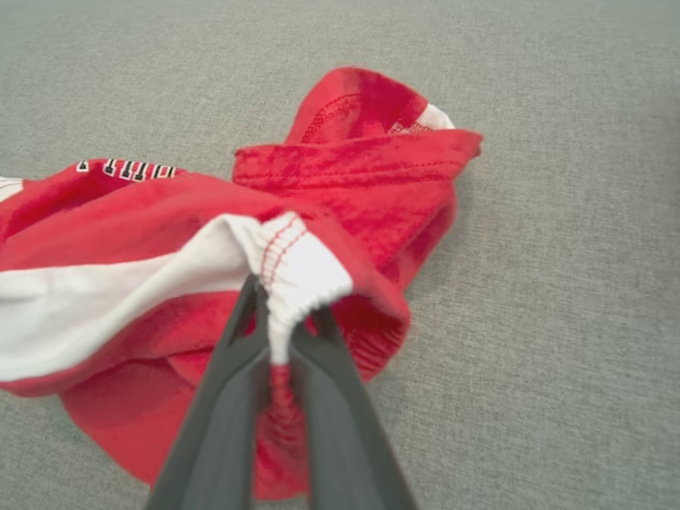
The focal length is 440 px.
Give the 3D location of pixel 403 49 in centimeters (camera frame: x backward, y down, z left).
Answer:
(-31.1, -14.1, -4.2)

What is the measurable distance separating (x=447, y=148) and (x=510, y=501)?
0.128 m

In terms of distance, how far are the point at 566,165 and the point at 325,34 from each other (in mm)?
196

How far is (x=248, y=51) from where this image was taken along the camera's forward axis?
1.060 feet

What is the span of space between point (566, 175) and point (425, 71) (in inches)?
4.41

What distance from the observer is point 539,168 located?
241 mm

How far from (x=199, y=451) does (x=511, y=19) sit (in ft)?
1.204

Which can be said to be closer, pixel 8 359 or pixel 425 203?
pixel 8 359

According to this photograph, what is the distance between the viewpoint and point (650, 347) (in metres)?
0.192

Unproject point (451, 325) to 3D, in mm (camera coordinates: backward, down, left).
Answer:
(-197, 30, -46)

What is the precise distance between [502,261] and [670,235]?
0.075 m

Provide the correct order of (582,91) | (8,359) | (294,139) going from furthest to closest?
(582,91) > (294,139) > (8,359)

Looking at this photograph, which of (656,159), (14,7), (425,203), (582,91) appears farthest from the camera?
(14,7)

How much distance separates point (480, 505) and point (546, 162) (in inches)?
6.53

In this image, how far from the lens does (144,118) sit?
0.924 feet

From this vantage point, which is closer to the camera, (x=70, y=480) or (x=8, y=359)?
(x=8, y=359)

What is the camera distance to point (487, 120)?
0.263 metres

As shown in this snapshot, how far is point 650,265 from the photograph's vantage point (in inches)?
8.27

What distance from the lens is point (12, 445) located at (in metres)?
0.181

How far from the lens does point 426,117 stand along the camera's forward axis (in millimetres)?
212

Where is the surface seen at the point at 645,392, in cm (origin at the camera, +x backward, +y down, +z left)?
(-18.3, 5.1, -11.2)

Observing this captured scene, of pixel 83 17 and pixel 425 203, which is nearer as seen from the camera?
pixel 425 203

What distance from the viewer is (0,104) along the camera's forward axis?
1.015 feet
